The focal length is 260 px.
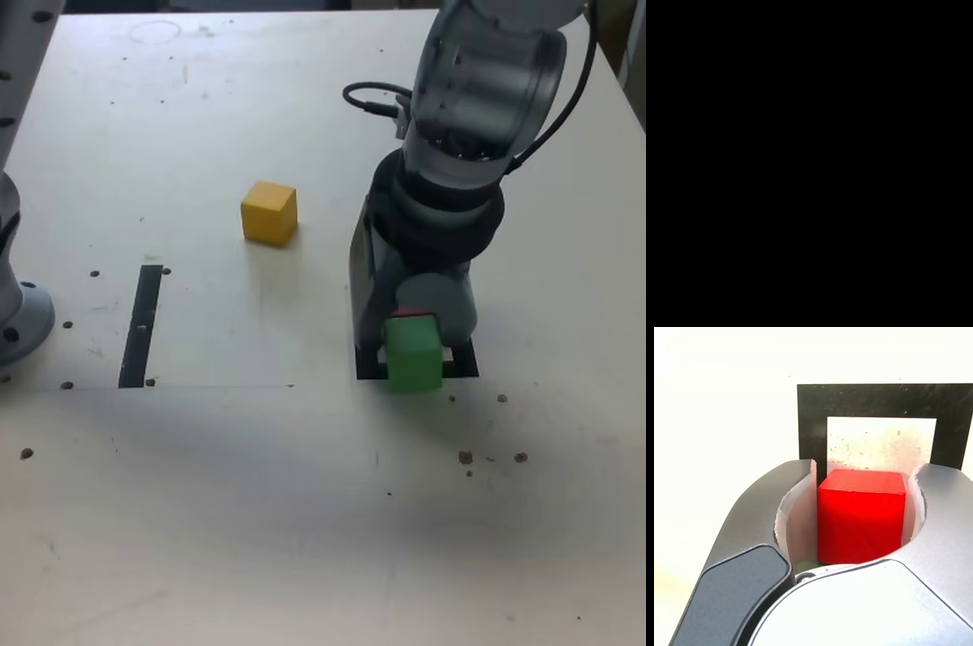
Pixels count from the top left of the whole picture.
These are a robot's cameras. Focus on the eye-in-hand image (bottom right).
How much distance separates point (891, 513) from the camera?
115 mm

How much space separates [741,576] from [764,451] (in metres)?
0.114

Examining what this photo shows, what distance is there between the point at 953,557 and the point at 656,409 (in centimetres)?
19.3

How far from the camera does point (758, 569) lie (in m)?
0.069

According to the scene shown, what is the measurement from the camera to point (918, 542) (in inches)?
2.65

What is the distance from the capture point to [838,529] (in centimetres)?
12.3

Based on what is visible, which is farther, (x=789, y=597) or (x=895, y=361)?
(x=895, y=361)

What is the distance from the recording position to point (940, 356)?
13.3cm

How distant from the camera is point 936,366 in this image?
0.442 ft

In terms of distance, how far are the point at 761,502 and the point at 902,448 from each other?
3.85 inches

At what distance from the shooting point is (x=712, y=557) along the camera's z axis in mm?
74

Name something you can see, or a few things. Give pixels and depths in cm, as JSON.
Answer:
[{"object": "red cube", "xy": [860, 515], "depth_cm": 11.9}]

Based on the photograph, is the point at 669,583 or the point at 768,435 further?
the point at 669,583

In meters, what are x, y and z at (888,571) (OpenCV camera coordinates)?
(0.017, 0.020, 0.060)

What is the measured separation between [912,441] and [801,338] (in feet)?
0.280

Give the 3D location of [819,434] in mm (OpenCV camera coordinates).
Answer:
(4, -32, 160)

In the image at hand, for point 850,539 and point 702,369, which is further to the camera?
point 702,369

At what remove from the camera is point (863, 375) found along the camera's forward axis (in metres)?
0.143
